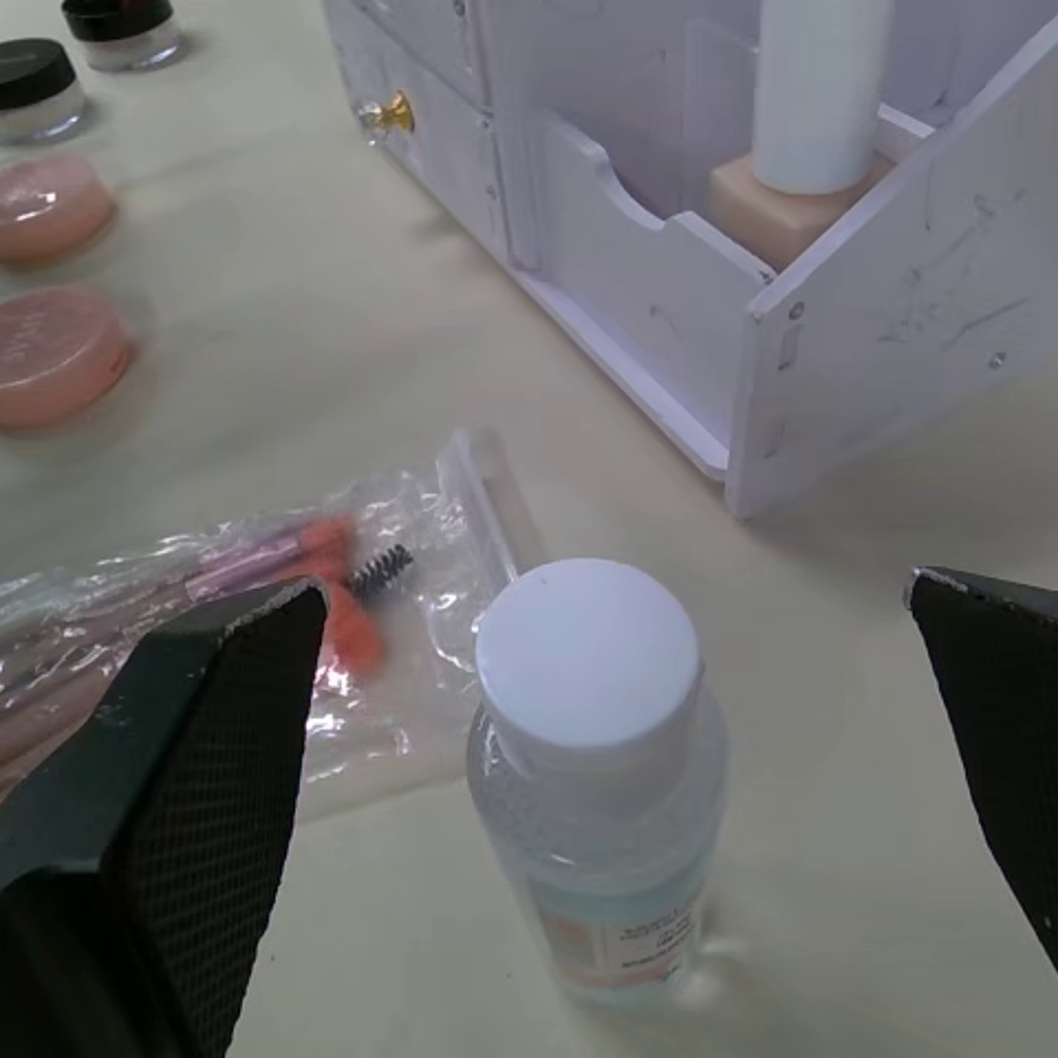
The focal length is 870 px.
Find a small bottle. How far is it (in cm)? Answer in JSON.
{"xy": [598, 739], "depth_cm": 8.2}
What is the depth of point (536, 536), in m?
0.22
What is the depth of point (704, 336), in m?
0.20
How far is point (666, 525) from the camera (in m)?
0.22
